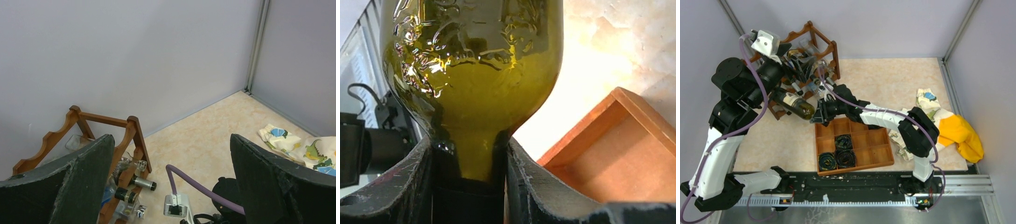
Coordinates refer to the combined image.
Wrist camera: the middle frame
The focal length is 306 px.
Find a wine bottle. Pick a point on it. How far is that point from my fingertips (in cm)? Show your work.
Where the fingertips would meet: at (472, 139), depth ≈ 14.9 cm
Wine bottle: at (474, 32), depth ≈ 9.6 cm
Forward = object depth - fingertip depth = 9.6 - 14.9 = -5.3 cm
Right of the fingertips ≈ 0.2 cm
Down from the fingertips ≈ -4.1 cm
Total distance = √(forward² + right² + down²) = √((-5.3)² + 0.2² + (-4.1)²) = 6.7 cm
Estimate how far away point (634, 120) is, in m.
0.235
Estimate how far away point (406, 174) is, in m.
0.093
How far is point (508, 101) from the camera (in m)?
0.101
